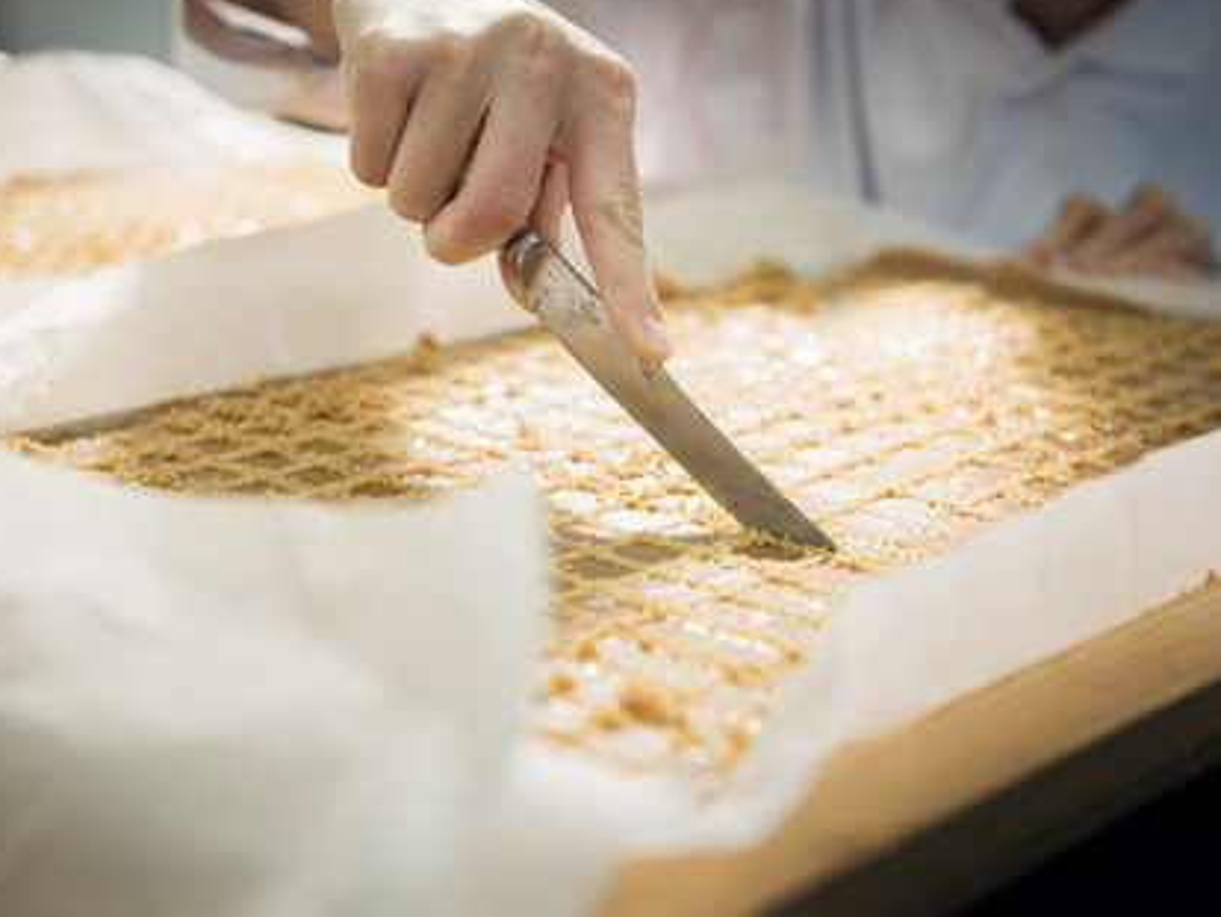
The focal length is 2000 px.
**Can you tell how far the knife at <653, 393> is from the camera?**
~53.9 cm

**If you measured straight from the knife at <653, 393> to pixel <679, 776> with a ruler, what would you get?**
~14.3 cm

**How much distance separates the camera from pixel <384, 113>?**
~57.6 cm

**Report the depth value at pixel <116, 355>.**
~62.8 cm

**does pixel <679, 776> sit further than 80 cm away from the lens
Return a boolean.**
False

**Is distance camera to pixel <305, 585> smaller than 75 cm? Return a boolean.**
True

